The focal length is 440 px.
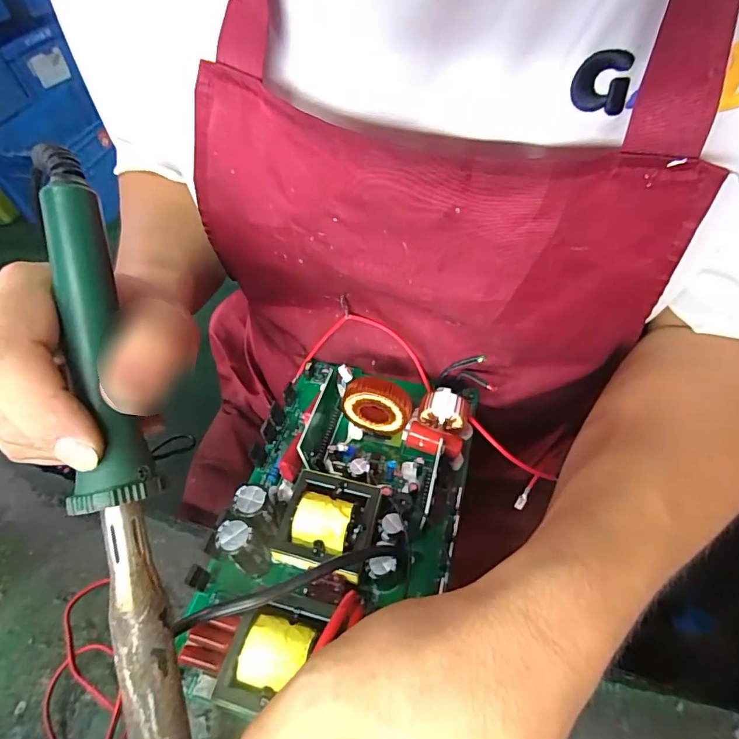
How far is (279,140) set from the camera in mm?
195

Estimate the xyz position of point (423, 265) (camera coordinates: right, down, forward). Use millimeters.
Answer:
(26, -51, 216)

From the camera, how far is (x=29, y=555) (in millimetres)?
260

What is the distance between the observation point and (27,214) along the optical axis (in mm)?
2117

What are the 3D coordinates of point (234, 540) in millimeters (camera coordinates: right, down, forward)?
(-65, 82, 212)

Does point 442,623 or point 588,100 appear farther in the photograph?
point 588,100

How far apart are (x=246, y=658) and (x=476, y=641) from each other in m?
0.107

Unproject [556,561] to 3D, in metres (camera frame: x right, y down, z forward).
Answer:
(0.064, 0.065, 0.151)

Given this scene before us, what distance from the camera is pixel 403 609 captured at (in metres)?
0.155

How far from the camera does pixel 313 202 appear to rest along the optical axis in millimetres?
203

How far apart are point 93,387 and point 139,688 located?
4.32 inches

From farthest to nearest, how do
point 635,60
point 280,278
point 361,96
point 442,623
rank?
point 280,278
point 361,96
point 635,60
point 442,623

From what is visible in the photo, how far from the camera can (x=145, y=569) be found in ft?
0.550

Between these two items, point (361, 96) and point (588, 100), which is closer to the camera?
point (588, 100)

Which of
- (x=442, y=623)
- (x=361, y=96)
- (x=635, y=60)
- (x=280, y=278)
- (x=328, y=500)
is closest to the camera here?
(x=442, y=623)

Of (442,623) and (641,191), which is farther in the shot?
(641,191)

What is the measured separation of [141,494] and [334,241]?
0.140 m

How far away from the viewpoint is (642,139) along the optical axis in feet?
0.503

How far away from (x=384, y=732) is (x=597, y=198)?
0.193 metres

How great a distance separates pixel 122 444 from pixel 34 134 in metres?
2.506

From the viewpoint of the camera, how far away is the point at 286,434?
29.8cm

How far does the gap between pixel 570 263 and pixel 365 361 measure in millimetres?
161

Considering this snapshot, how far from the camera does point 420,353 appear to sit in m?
0.301
